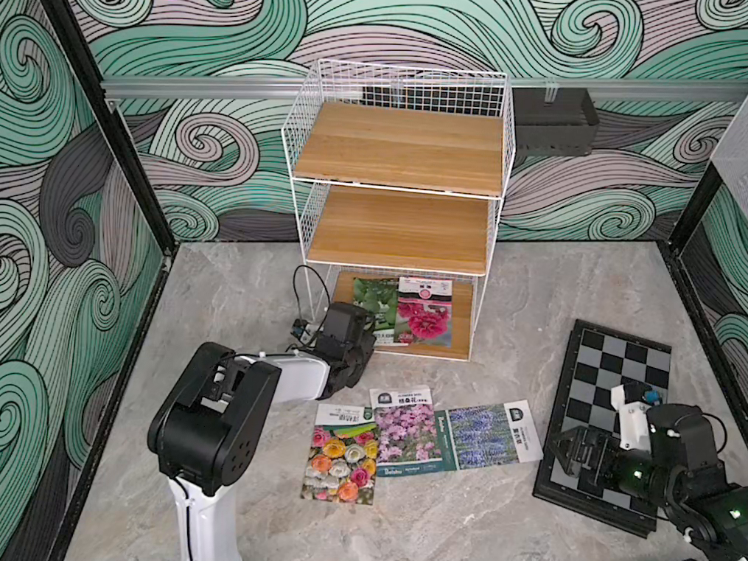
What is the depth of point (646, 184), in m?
1.17
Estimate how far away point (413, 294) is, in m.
1.11
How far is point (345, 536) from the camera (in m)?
0.83
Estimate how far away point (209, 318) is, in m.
1.11
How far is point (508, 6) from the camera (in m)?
0.88
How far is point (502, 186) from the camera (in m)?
0.73
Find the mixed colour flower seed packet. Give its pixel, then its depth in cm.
(340, 467), 89.7 cm
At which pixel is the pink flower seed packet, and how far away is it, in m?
(413, 437), 0.929 m
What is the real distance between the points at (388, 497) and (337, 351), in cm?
26.4
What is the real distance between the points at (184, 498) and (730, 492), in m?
0.58
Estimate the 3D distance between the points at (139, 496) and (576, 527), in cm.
70.1
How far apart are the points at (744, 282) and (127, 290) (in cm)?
124.2
